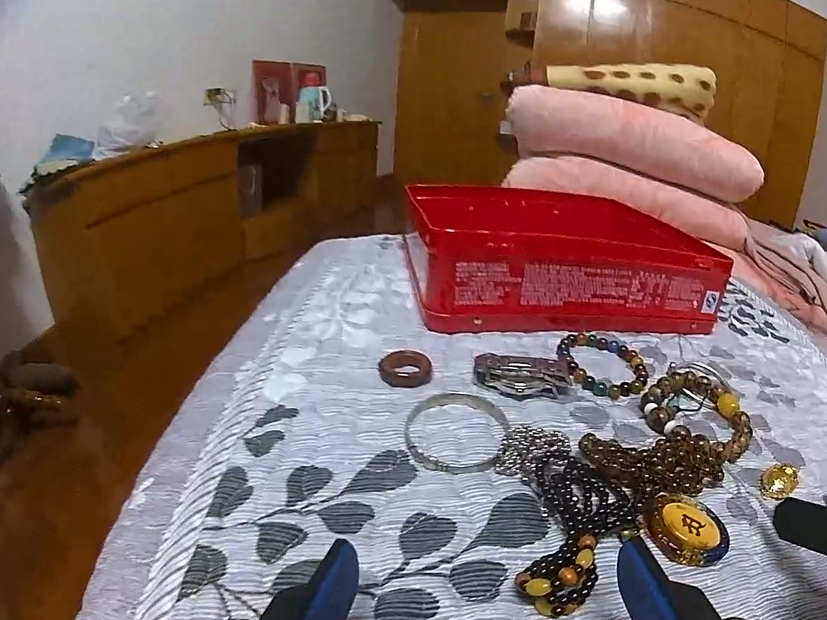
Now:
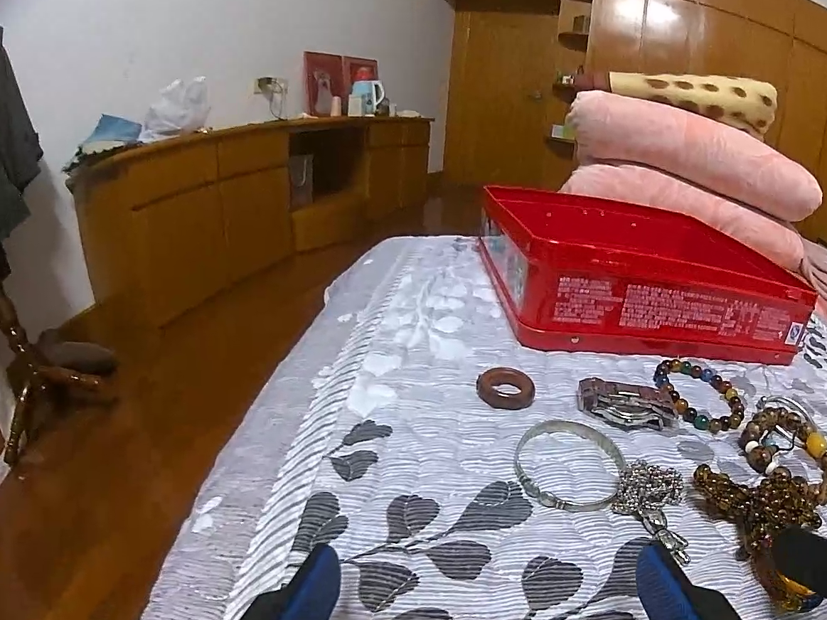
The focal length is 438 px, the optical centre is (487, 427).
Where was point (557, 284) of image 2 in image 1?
[454, 269]
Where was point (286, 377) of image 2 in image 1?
[215, 373]
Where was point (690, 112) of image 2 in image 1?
[626, 101]
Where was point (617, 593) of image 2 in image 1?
[489, 543]
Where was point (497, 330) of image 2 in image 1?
[408, 318]
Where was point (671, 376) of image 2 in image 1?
[575, 349]
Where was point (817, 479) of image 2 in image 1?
[726, 438]
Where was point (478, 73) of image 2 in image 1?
[427, 73]
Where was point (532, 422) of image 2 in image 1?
[427, 397]
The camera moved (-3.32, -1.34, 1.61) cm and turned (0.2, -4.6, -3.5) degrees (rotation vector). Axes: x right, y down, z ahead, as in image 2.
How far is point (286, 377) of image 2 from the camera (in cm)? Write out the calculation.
Match in image 1: (215, 373)
Lens distortion: too large to triangulate
Depth by eye ≈ 21.9 cm
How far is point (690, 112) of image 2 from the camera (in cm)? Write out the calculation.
Match in image 1: (626, 101)
Lens distortion: too large to triangulate
Depth by eye ≈ 75.1 cm
